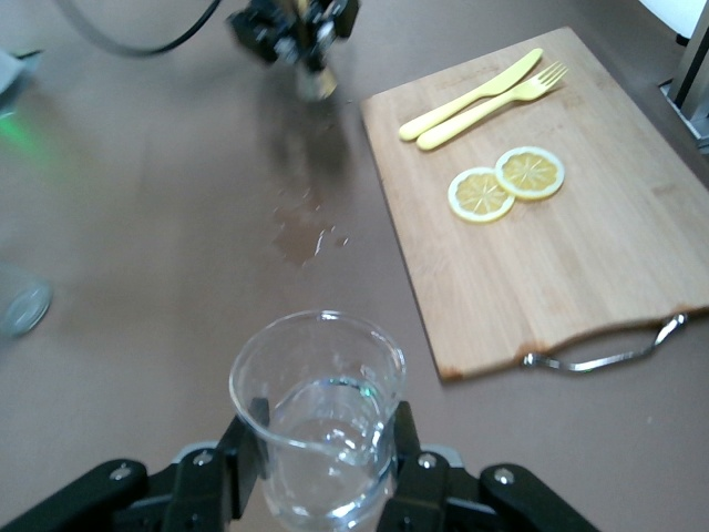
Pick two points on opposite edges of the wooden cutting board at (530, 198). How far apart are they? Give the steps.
Actual span ~ 23.8 cm
Edge pixels: (398, 238), (678, 155)
Apparent span = sqrt((678 - 398)**2 + (238 - 155)**2) = 292 px
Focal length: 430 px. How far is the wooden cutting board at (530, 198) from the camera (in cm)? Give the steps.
Distance = focal length * actual span / apparent span = 430 * 23.8 / 292 = 35.0 cm
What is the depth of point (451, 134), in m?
0.415
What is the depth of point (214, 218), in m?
0.484
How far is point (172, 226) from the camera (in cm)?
49.8
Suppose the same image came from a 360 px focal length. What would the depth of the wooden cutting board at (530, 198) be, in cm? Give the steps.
Distance = focal length * actual span / apparent span = 360 * 23.8 / 292 = 29.3 cm
